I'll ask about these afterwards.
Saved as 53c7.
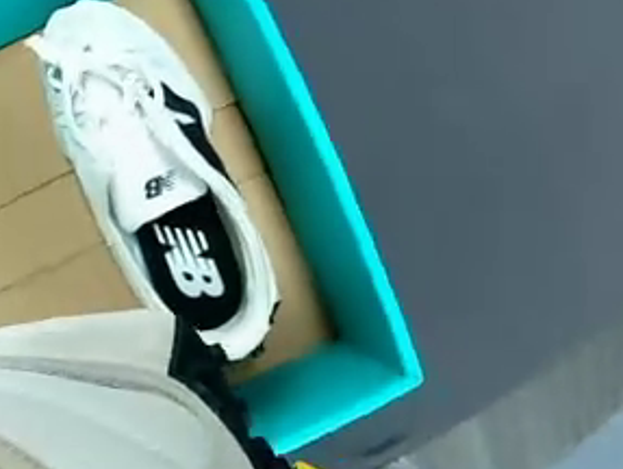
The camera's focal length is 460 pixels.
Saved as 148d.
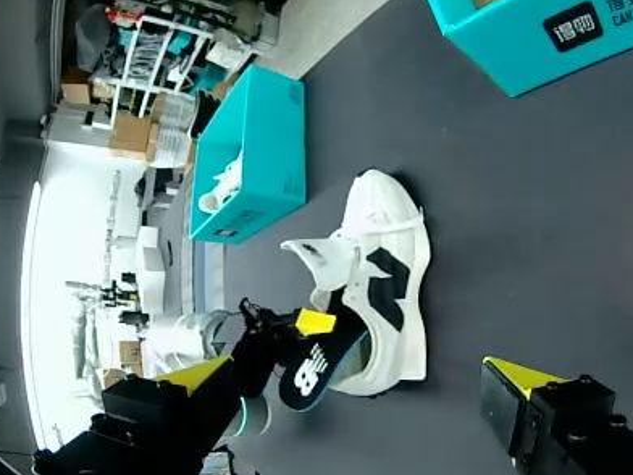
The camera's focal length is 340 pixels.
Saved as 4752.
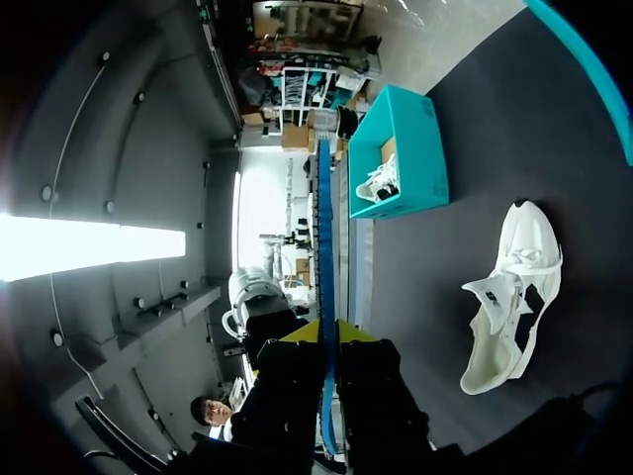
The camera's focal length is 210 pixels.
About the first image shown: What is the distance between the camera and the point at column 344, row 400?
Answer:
About 0.234 m
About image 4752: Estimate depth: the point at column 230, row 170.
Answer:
About 4.387 m
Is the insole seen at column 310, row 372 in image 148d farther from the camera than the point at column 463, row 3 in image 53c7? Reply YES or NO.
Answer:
NO
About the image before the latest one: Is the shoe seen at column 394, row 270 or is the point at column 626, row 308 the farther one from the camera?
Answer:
The shoe seen at column 394, row 270
